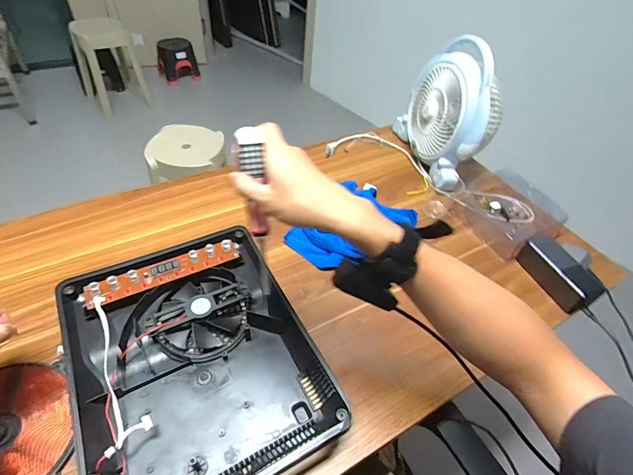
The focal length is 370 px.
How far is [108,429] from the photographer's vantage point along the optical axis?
0.405m

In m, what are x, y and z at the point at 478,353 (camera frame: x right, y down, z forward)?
(0.154, 0.110, 0.349)

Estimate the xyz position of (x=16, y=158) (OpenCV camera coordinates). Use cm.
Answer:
(-168.4, -44.0, 205.3)

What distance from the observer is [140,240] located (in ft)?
2.073

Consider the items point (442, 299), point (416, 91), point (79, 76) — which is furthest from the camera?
point (79, 76)

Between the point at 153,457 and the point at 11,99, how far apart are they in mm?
2340

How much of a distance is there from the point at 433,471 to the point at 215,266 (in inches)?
21.14

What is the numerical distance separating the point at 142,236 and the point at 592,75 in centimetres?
78.2

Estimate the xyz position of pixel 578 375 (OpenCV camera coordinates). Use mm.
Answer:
(224, 118, 313)

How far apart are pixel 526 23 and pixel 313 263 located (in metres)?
0.860

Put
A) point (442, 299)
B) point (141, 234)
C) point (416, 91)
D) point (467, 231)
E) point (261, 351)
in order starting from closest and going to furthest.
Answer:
point (442, 299)
point (261, 351)
point (141, 234)
point (467, 231)
point (416, 91)

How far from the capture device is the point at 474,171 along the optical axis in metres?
0.904

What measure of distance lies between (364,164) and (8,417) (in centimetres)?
74.2

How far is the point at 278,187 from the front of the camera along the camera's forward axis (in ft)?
1.158

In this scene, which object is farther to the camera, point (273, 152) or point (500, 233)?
point (500, 233)

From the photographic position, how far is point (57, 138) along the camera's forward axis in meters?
2.097

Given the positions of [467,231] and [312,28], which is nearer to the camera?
[467,231]

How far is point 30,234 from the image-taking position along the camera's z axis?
604 millimetres

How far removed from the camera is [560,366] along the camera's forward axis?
0.315m

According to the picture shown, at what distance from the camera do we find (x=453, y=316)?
0.350 metres

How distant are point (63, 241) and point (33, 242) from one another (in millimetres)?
42

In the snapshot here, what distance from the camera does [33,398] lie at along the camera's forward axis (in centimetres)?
43.3
